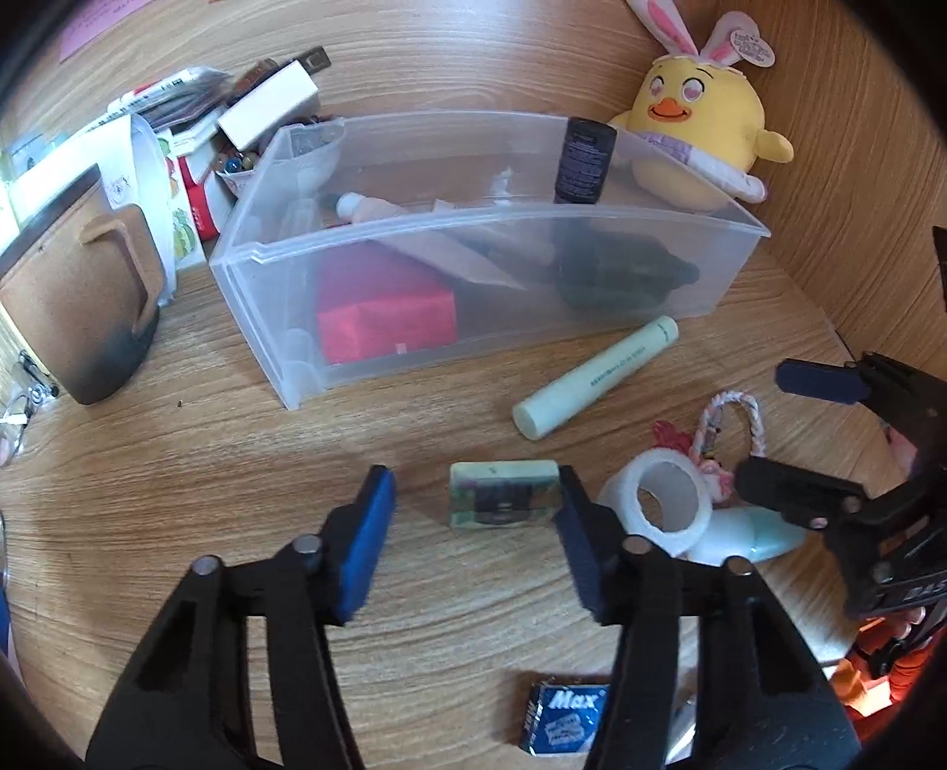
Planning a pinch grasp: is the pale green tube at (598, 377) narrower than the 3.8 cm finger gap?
Yep
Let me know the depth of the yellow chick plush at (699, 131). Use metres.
Seen from the camera, the yellow chick plush at (699, 131) lies at a depth of 0.21 m.
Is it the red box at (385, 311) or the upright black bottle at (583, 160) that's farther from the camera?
Looking at the red box at (385, 311) and the upright black bottle at (583, 160), the one further back is the upright black bottle.
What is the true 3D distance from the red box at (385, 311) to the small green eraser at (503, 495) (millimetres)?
The Euclidean distance from the red box at (385, 311) to the small green eraser at (503, 495) measures 72 mm.
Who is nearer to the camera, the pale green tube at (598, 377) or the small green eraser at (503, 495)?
Comparing the pale green tube at (598, 377) with the small green eraser at (503, 495), the nearer to the camera is the small green eraser.
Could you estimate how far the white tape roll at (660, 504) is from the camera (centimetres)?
The white tape roll at (660, 504) is at a depth of 12 cm.
